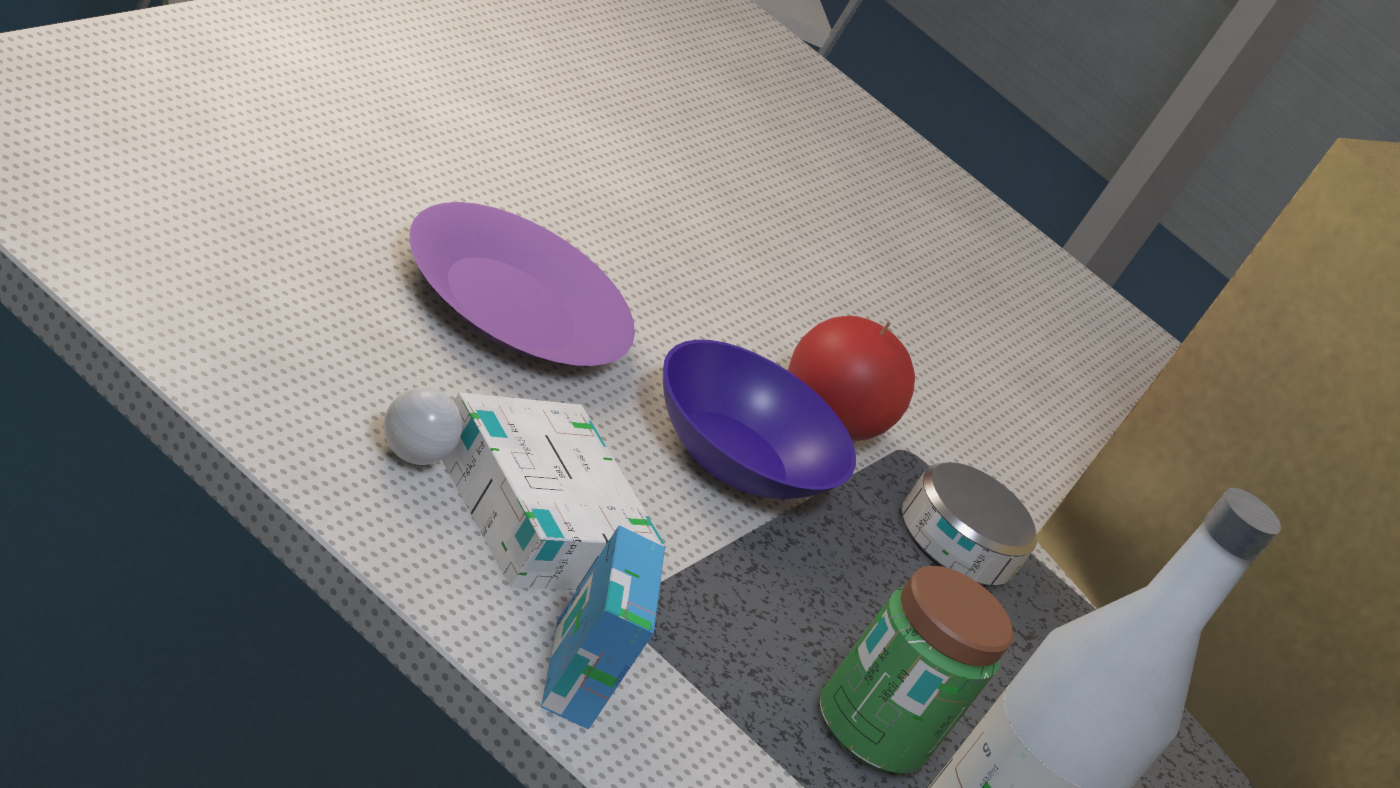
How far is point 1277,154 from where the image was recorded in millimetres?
4333

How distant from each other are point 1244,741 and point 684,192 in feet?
1.837

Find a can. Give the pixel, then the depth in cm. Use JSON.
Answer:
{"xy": [969, 523], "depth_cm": 158.6}

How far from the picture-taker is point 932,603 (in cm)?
135.5

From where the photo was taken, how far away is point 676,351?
1566 millimetres

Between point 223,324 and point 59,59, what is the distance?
0.799 feet

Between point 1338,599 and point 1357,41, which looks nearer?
point 1338,599

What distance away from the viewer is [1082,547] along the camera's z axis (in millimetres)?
1665

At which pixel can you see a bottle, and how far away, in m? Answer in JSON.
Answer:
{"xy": [1114, 671], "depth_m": 1.176}

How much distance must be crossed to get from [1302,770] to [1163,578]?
0.442 m

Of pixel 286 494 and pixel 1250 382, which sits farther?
pixel 1250 382

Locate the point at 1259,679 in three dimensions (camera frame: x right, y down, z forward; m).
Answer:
(0.348, 0.177, 1.579)

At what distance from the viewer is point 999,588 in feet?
5.300

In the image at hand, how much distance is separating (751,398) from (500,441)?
0.870ft

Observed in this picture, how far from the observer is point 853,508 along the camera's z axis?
1.601 metres

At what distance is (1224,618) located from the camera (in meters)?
1.594

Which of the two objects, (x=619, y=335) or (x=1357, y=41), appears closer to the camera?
(x=619, y=335)

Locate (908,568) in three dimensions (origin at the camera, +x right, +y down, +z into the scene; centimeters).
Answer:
(12.9, 10.8, 157.8)

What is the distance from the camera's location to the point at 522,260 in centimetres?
162.0
